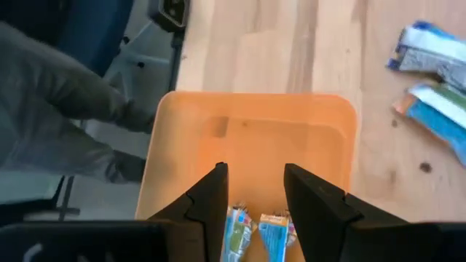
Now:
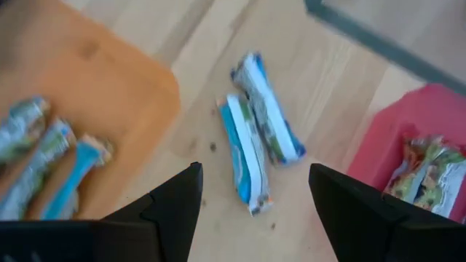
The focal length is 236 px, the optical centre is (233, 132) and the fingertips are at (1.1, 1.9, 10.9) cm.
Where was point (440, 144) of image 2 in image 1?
out of view
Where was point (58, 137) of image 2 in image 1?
[237, 226]
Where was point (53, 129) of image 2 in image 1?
[230, 220]
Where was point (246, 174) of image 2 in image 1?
out of view
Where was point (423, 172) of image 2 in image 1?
out of view
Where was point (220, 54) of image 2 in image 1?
[361, 56]
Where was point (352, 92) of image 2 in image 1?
out of view
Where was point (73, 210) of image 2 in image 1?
out of view
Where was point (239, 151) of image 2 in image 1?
out of view
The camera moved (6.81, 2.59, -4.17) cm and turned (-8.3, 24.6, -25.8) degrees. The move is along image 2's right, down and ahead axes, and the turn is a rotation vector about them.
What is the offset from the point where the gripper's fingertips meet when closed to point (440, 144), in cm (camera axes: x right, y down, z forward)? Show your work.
Same point in image 1: out of view, so can't triangulate
Depth ≈ 25.0 cm
Right of the camera ≈ 22.1 cm
Down from the camera ≈ 1.2 cm
From the fingertips = (right, down, depth) - fingertips = (22.1, 1.2, 25.0) - (1.1, 1.9, 10.9) = (21.0, -0.7, 14.1) cm
If I closed now, would that point be between the fingertips? no
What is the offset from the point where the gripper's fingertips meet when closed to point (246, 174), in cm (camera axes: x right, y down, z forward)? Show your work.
Same point in image 1: out of view, so can't triangulate
Depth ≈ 24.8 cm
Right of the camera = (x - centre x) · depth / focal length = (246 - 233) · 24.8 / 236 = 1.4 cm
Down from the camera = (y - centre y) · depth / focal length = (174 - 132) · 24.8 / 236 = 4.4 cm
From the fingertips = (right, down, depth) - fingertips = (1.4, 4.4, 24.8) - (1.1, 1.9, 10.9) = (0.3, 2.5, 13.9) cm
If I closed now, would that point be between the fingertips? no
